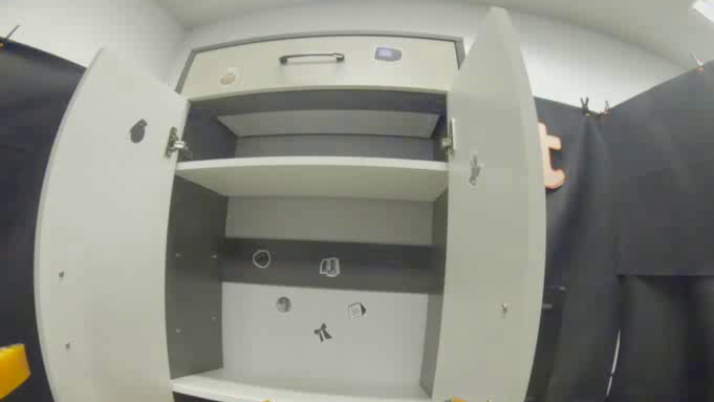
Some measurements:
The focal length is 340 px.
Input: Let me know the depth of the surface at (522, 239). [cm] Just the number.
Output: 24.0
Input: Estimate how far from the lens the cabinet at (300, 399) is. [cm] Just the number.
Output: 46.4
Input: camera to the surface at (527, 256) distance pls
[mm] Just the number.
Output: 228
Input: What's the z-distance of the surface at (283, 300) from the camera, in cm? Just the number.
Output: 73.8
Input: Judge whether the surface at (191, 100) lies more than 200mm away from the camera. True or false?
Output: True.
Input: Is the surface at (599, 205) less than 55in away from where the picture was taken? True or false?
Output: True.
